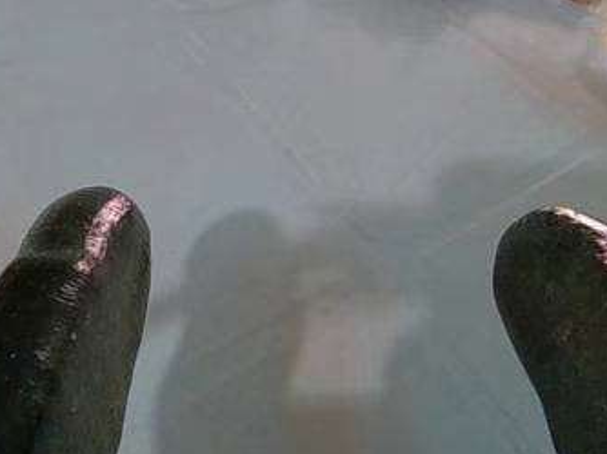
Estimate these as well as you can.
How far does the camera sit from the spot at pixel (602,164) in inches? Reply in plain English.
The spot at pixel (602,164) has a depth from the camera of 9.8 in.
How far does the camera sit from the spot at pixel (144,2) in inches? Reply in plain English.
The spot at pixel (144,2) has a depth from the camera of 9.9 in.
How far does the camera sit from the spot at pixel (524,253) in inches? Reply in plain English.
The spot at pixel (524,253) has a depth from the camera of 4.0 in.
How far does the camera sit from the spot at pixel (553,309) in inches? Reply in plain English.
The spot at pixel (553,309) has a depth from the camera of 3.6 in.
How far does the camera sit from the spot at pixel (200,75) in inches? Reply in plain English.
The spot at pixel (200,75) has a depth from the camera of 9.0 in.
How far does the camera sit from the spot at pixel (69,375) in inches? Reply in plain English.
The spot at pixel (69,375) has a depth from the camera of 2.7 in.
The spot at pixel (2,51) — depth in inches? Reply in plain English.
From the lens, the spot at pixel (2,51) is about 8.4 in away.
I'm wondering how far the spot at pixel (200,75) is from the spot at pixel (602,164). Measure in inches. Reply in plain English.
The vector from the spot at pixel (602,164) to the spot at pixel (200,75) has a length of 5.3 in.
